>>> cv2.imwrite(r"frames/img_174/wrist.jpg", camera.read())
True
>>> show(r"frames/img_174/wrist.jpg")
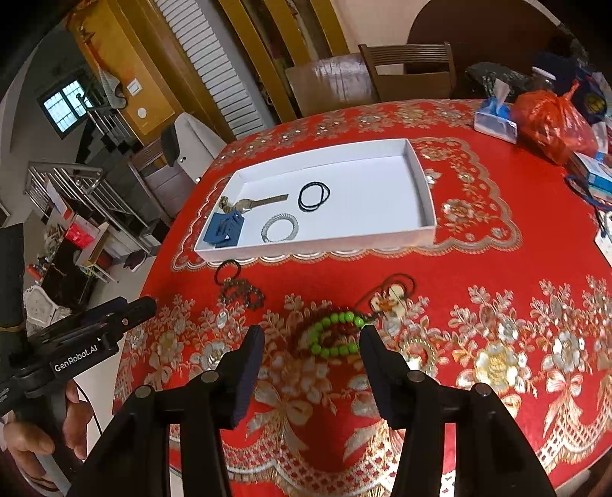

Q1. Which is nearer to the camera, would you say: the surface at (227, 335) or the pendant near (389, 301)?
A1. The pendant near (389, 301)

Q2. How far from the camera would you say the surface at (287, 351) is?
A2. 23.9cm

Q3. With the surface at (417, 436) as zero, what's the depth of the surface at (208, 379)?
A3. 2.6cm

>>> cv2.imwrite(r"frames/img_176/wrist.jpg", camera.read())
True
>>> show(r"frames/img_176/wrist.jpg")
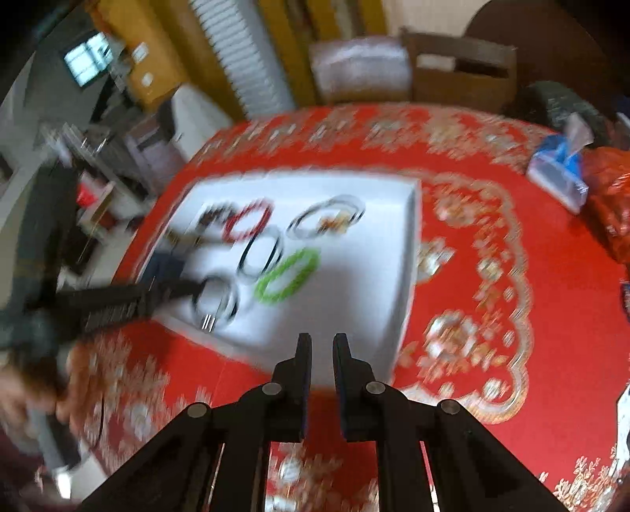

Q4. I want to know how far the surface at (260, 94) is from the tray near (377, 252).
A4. 104.2cm

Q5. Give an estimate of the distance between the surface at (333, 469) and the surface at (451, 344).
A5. 14.4cm

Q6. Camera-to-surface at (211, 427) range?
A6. 6.1cm

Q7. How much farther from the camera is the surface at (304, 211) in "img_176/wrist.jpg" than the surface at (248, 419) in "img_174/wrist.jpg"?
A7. 8.1cm

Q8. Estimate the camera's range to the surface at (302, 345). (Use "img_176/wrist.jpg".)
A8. 10.8cm

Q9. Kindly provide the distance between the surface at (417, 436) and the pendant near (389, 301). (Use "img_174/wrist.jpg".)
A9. 18.7cm

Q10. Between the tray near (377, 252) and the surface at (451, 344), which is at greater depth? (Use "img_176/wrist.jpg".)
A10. The tray near (377, 252)

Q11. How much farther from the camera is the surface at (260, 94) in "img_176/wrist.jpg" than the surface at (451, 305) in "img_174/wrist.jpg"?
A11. 62.5cm

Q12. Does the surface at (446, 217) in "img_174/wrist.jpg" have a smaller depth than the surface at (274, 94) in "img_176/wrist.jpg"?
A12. Yes

